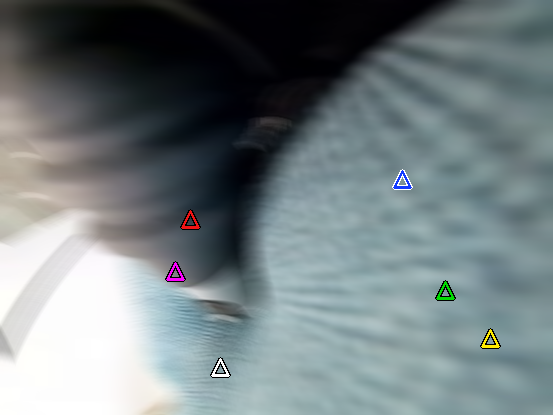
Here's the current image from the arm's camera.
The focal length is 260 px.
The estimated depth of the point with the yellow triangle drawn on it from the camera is 3.5 cm.
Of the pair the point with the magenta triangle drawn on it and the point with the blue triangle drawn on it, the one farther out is the point with the magenta triangle drawn on it.
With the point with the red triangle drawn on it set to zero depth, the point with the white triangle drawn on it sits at 2.7 cm.
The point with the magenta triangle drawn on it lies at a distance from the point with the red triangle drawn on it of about 2.1 cm.
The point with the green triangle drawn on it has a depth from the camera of 3.8 cm.
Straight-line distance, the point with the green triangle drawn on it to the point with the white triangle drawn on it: 8.1 cm.
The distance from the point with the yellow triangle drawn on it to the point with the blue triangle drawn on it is 2.4 cm.
